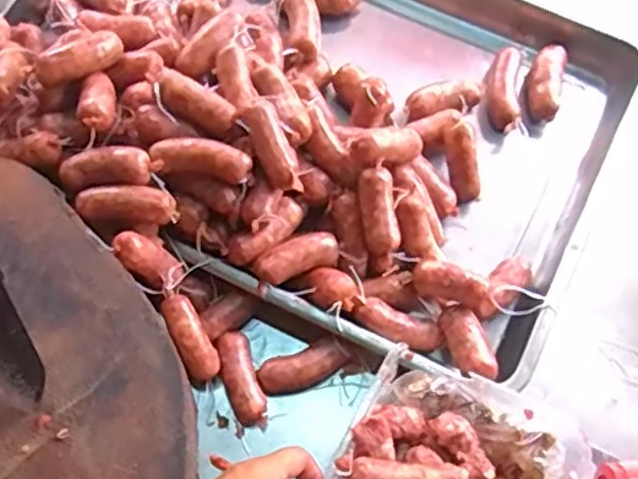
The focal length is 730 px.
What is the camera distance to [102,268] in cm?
54.4

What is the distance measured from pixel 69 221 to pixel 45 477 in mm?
197

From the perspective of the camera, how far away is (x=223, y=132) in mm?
598

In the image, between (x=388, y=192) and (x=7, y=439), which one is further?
(x=388, y=192)

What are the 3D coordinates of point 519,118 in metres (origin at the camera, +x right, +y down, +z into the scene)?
(0.190, -0.113, 0.721)

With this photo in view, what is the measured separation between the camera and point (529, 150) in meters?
0.716

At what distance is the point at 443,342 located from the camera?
0.618 meters

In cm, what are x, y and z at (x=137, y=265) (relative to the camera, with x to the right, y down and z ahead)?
(-14.4, 2.1, 56.6)

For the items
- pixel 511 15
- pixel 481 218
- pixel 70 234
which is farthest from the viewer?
pixel 511 15

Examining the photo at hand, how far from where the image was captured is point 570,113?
73.4cm

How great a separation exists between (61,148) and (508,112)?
1.338ft

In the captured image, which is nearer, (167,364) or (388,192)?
(167,364)

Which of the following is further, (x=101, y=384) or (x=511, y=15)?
(x=511, y=15)

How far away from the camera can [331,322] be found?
0.588m

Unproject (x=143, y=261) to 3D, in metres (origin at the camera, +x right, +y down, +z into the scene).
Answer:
(-0.139, 0.018, 0.567)

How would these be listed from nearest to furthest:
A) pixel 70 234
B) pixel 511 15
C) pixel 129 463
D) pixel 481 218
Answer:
1. pixel 129 463
2. pixel 70 234
3. pixel 481 218
4. pixel 511 15

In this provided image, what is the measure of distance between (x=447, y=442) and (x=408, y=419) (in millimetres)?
33

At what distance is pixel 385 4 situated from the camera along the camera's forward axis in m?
0.786

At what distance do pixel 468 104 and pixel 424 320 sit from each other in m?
0.217

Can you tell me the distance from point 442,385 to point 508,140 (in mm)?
280

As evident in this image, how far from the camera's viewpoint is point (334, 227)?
62.3 centimetres

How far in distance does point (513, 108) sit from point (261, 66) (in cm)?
24.5

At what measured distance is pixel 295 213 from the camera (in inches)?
24.58
